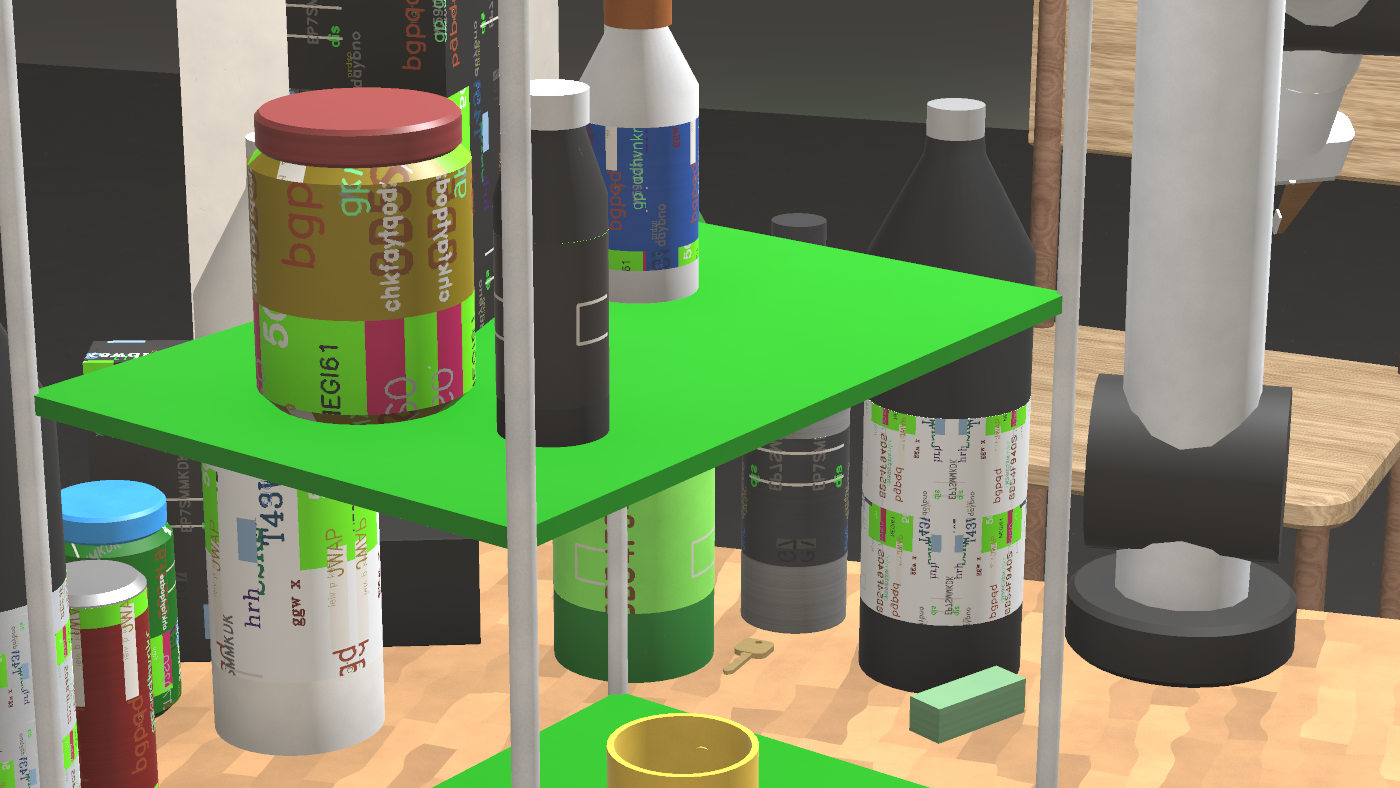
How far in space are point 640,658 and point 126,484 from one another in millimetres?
287

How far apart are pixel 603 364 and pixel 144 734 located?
0.377m

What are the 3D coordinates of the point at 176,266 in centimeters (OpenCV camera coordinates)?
(-87.5, -21.3, 494.4)

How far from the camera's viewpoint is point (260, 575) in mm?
1470

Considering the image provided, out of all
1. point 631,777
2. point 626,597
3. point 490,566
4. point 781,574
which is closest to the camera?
point 631,777

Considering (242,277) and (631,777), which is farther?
(242,277)

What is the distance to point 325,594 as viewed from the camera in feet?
4.849

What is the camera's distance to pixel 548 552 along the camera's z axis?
1.774m

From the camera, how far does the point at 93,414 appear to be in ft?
3.816

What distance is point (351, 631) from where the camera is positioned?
1493 mm

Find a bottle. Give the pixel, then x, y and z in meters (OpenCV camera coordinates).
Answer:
[646,152], at (-0.023, -0.105, 1.290)

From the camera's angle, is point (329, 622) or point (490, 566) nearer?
point (329, 622)

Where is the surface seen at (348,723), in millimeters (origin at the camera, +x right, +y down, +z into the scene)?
(-179, 168, 1506)

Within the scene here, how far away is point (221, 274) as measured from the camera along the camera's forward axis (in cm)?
144.1

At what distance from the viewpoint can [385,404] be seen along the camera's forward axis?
44.95 inches

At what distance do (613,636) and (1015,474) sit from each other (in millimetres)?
227

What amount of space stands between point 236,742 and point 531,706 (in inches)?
19.35

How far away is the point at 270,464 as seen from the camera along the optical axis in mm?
1108
